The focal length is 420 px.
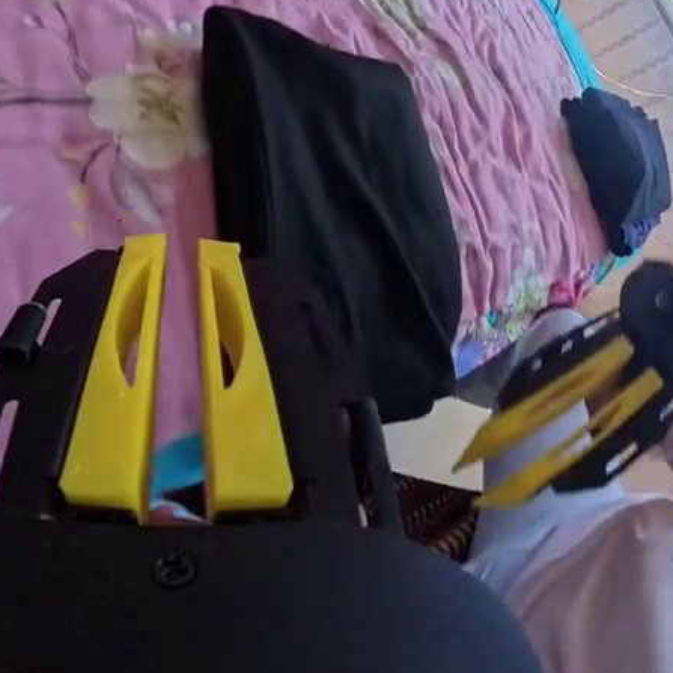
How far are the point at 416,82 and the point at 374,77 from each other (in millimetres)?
122

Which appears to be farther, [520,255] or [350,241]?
[520,255]

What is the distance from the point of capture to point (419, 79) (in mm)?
426

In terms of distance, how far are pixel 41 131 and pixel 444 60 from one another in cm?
48.2

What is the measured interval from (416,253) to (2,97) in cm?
33.6

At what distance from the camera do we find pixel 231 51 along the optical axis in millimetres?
250

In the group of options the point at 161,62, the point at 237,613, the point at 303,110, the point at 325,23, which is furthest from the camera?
the point at 325,23

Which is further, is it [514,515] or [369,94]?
[514,515]

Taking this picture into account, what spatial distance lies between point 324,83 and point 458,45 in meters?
0.334

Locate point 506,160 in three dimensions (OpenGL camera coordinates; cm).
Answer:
(23.5, 21.2, -52.2)

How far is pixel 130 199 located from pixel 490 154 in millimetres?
441

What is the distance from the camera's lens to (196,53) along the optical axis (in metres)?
0.257

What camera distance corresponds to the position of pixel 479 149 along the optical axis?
0.482 metres

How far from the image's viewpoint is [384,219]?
0.331 metres

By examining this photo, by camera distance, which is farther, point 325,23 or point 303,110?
point 325,23

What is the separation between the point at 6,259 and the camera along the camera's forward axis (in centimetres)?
18.2

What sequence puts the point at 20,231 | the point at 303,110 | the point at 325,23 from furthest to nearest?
the point at 325,23
the point at 303,110
the point at 20,231

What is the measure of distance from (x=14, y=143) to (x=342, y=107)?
246 millimetres

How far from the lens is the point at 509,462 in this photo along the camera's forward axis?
536mm

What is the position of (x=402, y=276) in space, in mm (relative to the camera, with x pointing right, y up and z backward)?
(54, 47, -348)

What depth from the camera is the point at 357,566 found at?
0.058 metres

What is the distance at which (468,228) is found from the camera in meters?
0.449

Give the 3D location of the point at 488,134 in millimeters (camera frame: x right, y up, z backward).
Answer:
(207, 238, -499)
